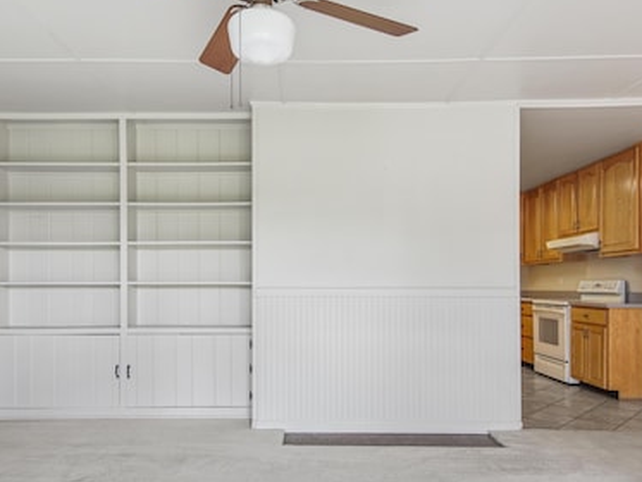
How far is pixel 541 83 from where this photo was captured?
3.43 meters

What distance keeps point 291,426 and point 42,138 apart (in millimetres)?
3009

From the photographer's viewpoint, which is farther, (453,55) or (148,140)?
(148,140)

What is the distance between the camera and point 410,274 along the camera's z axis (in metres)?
3.71

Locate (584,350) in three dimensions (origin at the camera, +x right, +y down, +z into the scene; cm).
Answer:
(254, 107, 503)

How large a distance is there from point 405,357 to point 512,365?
2.48 ft

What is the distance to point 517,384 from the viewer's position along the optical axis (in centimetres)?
365

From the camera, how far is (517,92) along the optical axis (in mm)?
3584

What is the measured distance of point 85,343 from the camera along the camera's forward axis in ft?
12.6

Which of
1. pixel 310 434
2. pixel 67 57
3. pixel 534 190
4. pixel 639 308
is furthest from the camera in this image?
pixel 534 190

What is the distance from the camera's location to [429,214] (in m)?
3.73

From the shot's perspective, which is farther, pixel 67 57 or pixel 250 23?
pixel 67 57

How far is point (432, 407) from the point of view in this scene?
11.9ft

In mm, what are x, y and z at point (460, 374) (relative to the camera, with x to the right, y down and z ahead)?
(991, 958, 3665)

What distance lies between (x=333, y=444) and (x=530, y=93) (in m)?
2.72

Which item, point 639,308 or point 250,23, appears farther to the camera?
point 639,308

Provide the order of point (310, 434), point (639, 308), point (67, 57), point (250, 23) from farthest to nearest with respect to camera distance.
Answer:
point (639, 308) → point (310, 434) → point (67, 57) → point (250, 23)

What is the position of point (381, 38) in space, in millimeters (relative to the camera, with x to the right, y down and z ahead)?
(311, -1055, 2737)

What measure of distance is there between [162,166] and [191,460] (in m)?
2.17

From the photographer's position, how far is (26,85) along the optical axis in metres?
3.31

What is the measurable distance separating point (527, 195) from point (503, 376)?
404cm

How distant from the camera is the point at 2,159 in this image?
4.01 m

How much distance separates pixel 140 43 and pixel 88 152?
1627mm
